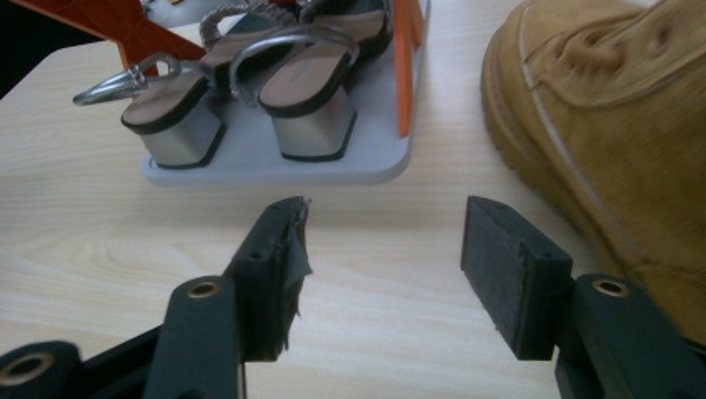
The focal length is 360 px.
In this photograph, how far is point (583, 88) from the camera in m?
0.152

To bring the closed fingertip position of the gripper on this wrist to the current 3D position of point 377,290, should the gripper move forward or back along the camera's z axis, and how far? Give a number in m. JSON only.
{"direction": "forward", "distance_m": 0.097}

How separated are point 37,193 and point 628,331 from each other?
0.469m

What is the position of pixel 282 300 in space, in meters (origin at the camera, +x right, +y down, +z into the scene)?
(-0.015, 0.021, 0.076)

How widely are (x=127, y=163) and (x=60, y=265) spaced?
0.107 meters

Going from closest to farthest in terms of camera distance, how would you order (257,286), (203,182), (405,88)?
(257,286) → (405,88) → (203,182)

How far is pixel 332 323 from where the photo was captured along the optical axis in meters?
0.205

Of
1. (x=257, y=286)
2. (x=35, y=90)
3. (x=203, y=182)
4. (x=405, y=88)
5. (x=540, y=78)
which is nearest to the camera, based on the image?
(x=257, y=286)

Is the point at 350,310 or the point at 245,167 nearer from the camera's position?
the point at 350,310

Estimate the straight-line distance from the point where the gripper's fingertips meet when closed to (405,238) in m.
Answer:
0.116

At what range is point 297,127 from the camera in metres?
0.242

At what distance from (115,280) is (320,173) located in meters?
0.171

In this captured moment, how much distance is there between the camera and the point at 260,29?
1.181ft

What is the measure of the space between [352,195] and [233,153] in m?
0.112

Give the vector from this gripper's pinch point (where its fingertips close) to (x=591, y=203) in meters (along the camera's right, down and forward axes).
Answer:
(0.096, -0.005, 0.044)

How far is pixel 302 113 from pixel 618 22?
0.166 m

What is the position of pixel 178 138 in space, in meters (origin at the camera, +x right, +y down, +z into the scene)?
(-0.133, -0.047, 0.278)

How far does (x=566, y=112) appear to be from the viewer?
0.158 meters

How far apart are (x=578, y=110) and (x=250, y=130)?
24.2 cm

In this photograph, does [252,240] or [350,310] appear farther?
[350,310]

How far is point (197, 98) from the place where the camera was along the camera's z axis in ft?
0.931

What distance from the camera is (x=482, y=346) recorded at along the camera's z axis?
0.586ft

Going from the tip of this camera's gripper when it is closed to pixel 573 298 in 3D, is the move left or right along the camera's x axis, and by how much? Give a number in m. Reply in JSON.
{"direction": "right", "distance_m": 0.033}

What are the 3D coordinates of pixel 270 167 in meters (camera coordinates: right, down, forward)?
(-0.062, -0.025, 0.276)

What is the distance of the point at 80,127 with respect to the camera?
0.415 m

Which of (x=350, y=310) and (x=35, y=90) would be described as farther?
(x=35, y=90)

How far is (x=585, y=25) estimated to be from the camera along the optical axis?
16.8 cm
